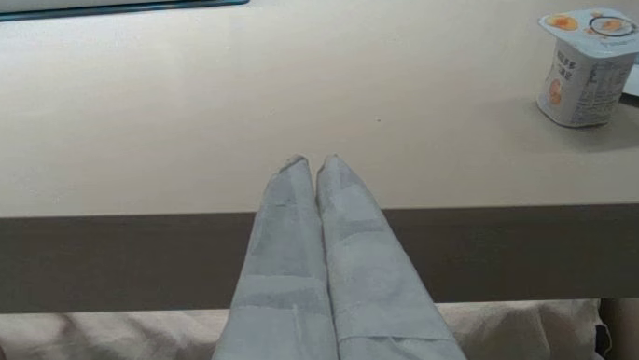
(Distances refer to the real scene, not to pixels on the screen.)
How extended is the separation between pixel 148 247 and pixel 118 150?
0.075 meters

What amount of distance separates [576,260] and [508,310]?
0.263 meters

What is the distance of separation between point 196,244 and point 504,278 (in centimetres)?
20.6

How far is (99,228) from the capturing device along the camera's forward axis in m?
0.355

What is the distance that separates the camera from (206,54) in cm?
50.5

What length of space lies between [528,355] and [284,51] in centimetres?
41.9

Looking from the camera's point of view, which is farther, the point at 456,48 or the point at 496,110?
the point at 456,48

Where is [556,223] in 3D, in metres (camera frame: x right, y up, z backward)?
(0.144, -0.027, -0.386)

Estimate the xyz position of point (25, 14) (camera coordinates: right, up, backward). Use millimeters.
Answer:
(-276, 155, -552)

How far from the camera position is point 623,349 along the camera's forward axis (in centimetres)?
71.4

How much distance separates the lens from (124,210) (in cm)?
35.4

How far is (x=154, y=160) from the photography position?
39.2 centimetres

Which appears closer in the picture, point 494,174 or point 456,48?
point 494,174

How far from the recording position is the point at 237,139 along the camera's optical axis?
0.414m

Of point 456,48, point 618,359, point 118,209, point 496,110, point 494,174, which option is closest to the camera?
point 118,209

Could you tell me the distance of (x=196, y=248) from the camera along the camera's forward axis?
1.220ft

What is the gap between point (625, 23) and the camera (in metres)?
0.430

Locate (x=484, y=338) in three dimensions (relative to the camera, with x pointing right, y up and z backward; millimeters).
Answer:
(175, -170, -662)

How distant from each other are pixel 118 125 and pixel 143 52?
0.350 ft

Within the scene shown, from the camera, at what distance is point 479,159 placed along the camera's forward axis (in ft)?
1.338

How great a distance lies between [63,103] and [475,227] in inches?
12.01

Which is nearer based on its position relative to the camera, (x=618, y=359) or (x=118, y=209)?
(x=118, y=209)

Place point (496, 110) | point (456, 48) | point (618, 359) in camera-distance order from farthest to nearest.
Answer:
1. point (618, 359)
2. point (456, 48)
3. point (496, 110)
